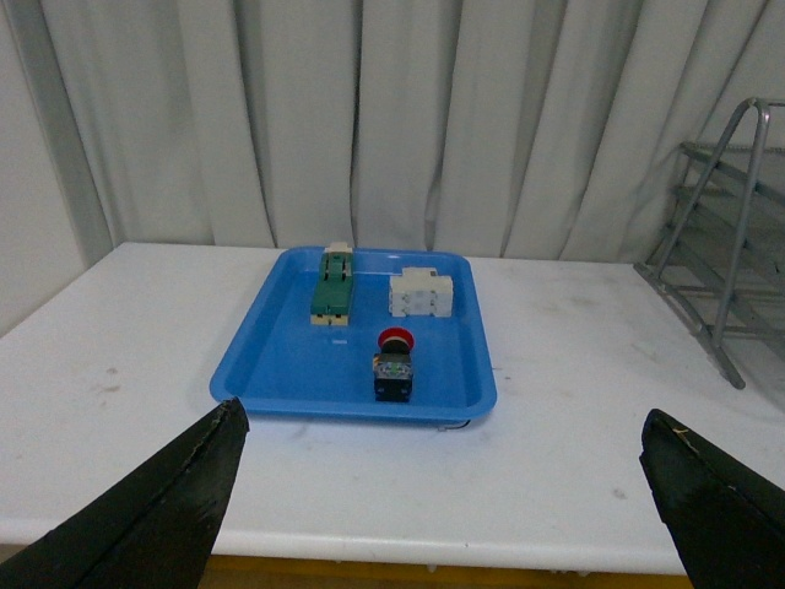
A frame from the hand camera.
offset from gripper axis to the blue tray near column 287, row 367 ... Left by 119 mm and down by 249 mm.
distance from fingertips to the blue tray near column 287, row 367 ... 435 mm.
